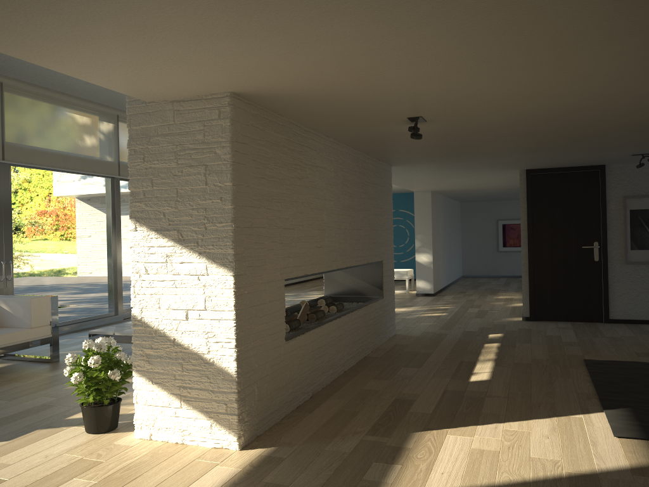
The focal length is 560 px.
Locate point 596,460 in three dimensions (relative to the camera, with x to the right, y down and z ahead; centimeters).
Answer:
(137, 112, 282)

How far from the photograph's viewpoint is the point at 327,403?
3883 mm

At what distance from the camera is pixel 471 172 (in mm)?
7462

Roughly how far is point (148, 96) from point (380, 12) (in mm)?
1610

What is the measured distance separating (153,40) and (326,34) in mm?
693

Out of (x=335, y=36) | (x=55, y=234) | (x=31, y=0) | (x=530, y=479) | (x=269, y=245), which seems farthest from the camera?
(x=55, y=234)

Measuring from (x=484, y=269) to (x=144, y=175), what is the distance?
12.3 m

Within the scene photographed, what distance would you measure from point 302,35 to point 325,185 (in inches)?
88.0

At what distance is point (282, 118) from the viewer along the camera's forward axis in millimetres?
3692

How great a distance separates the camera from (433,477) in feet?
8.75

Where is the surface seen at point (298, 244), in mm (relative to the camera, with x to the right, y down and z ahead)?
(-182, 57, 3899)

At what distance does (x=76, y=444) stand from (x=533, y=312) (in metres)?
5.72

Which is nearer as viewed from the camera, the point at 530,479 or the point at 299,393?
the point at 530,479

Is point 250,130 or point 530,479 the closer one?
point 530,479

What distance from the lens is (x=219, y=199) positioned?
3.08m

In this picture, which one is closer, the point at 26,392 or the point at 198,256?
the point at 198,256

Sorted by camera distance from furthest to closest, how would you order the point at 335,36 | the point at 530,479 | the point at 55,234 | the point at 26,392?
the point at 55,234
the point at 26,392
the point at 530,479
the point at 335,36

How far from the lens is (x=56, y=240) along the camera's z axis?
23.2ft

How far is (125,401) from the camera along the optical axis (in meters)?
4.07

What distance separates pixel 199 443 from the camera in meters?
3.14

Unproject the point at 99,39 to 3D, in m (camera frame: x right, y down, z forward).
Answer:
(-0.89, -0.78, 2.22)

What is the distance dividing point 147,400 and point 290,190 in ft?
5.18

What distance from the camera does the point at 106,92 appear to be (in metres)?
7.12
